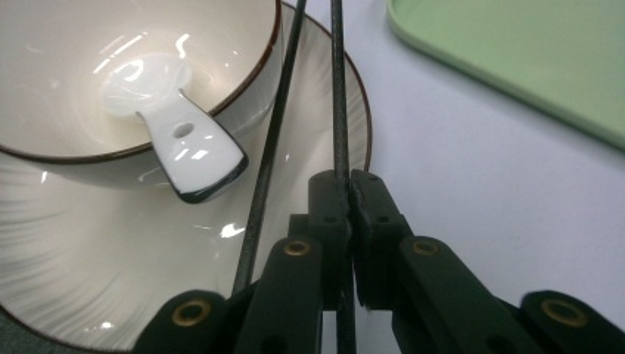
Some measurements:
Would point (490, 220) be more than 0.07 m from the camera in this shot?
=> yes
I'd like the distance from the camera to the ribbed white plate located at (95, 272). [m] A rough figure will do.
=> Maybe 0.14 m.
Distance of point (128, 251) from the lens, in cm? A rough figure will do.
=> Looks like 15 cm.
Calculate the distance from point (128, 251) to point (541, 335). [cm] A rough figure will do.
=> It comes to 16 cm.
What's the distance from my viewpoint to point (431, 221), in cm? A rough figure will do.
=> About 16 cm.
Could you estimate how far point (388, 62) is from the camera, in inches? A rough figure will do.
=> I'd estimate 8 in.
